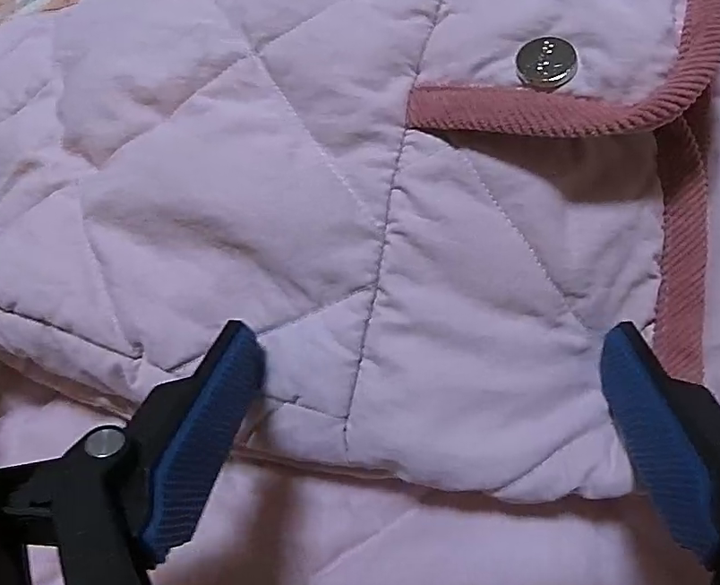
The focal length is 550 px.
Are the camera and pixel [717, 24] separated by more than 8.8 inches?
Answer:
no
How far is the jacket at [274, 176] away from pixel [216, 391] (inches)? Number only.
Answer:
2.1
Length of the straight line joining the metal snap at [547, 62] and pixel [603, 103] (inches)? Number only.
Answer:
0.6
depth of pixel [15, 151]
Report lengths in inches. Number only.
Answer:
6.6
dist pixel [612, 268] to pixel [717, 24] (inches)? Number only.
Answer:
2.5
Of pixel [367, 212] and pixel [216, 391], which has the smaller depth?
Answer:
pixel [216, 391]
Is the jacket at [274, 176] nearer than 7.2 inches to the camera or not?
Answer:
yes
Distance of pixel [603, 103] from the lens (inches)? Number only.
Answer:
4.1
